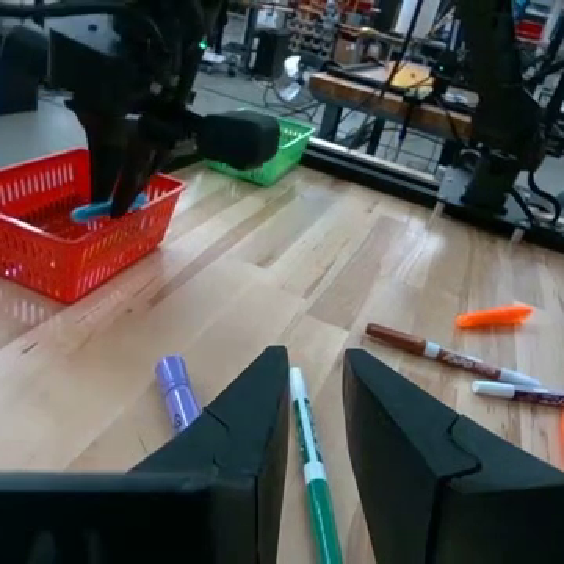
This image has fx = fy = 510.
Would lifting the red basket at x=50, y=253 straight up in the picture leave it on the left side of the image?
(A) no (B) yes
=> (B) yes
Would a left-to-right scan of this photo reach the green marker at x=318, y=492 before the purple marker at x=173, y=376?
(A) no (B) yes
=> (A) no
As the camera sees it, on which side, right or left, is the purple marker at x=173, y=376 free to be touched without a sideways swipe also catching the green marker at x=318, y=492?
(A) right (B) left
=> (B) left
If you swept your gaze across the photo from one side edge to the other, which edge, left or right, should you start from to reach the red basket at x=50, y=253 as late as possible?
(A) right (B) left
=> (A) right
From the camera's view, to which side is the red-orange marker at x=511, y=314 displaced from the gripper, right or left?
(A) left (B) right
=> (B) right
